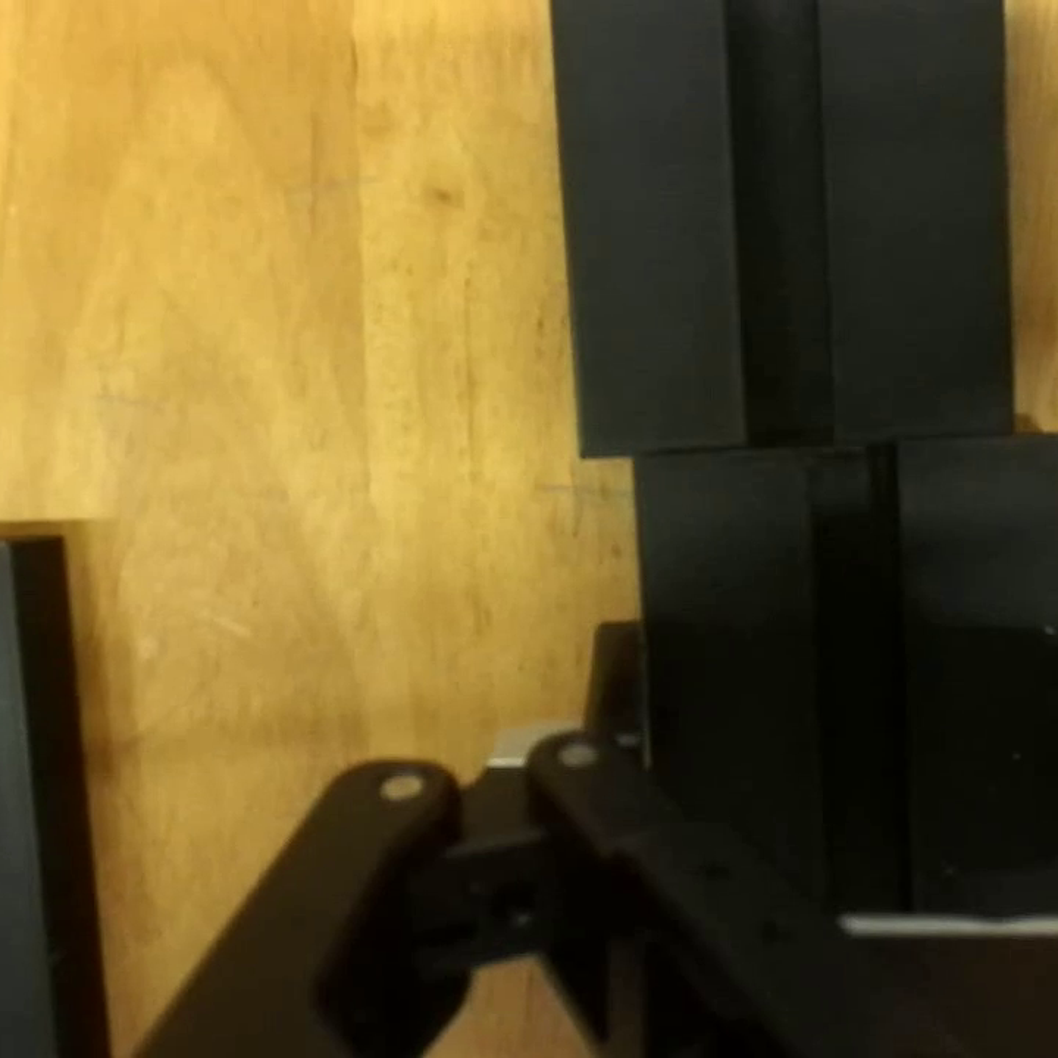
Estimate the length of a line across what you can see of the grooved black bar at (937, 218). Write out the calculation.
True size ~ 2.4 cm
Endpoints: (829, 222), (1005, 217)
Size in the image = sqrt((1005 - 829)**2 + (222 - 217)**2) = 176 px
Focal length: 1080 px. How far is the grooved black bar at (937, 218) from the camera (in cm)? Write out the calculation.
Distance from the camera = focal length * true size / size in the image = 1080 * 2.4 / 176 = 14.7 cm
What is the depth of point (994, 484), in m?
0.148
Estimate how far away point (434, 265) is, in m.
0.176
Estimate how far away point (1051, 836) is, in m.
0.152
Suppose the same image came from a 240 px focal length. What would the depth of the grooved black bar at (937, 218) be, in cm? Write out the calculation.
Distance from the camera = focal length * true size / size in the image = 240 * 2.4 / 176 = 3.3 cm
